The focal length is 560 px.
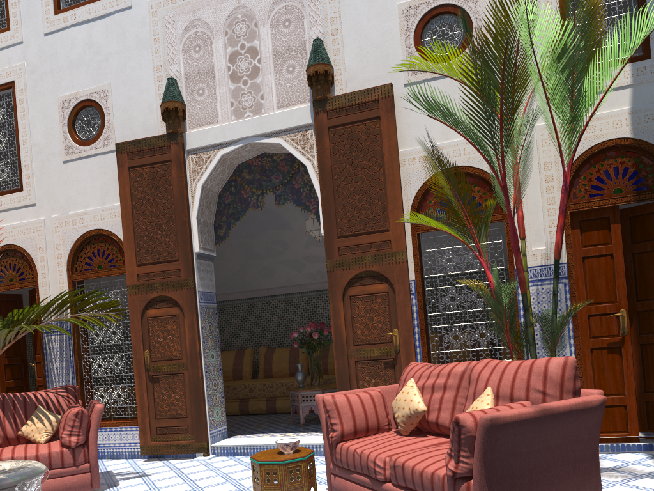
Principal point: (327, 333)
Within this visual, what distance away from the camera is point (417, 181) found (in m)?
3.80

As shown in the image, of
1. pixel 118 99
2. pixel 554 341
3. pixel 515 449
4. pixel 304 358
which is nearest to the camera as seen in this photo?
pixel 515 449

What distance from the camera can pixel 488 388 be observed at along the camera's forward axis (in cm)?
233

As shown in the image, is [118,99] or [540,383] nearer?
[540,383]

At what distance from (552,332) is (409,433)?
2.91 ft

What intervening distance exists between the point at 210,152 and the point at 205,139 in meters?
0.11

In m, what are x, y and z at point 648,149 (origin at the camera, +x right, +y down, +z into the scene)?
(1.93, -1.11, 3.36)

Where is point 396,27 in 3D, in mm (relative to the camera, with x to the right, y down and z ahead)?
(479, -2094, 3830)

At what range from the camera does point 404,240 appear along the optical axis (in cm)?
377

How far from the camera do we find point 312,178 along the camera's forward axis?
4.04 metres

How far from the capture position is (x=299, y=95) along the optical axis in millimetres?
4057

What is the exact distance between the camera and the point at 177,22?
4365 mm

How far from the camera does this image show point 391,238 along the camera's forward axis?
12.5 feet

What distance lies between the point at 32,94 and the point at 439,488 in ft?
15.8

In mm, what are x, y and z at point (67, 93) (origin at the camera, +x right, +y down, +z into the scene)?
(-2191, -2031, 4720)

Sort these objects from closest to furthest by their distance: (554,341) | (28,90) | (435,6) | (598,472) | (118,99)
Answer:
(598,472)
(554,341)
(435,6)
(118,99)
(28,90)

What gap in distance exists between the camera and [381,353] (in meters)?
3.85

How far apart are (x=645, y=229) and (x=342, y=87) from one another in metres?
2.22

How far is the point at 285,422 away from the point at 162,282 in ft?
5.87

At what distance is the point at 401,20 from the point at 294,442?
2.98 meters

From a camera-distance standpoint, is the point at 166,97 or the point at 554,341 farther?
the point at 166,97

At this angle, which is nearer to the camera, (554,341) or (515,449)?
(515,449)

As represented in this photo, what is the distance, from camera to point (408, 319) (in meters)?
3.77
